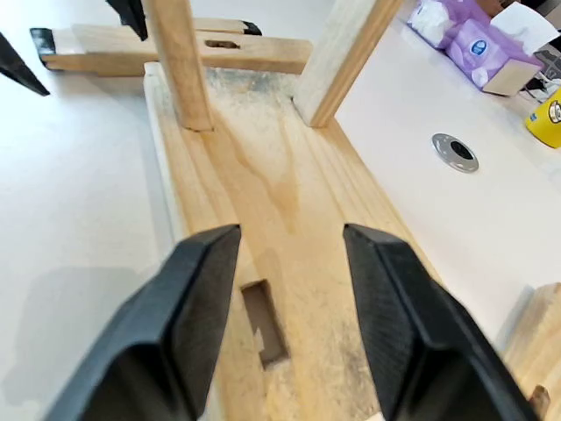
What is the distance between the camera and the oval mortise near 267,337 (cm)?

about 12 centimetres

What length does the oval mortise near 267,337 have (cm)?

about 4 centimetres

